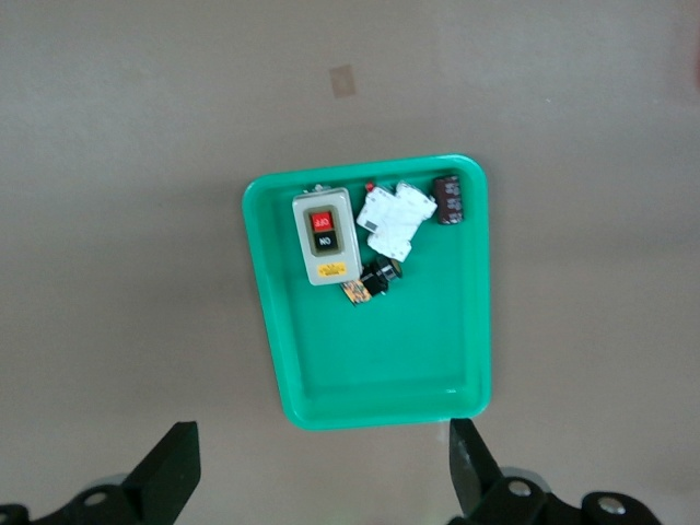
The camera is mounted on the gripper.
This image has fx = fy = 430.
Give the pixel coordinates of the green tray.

(372, 383)

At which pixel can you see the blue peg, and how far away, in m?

I can't tell, because I don't see any blue peg.

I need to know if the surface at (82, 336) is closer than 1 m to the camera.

yep

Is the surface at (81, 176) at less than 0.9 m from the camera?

yep

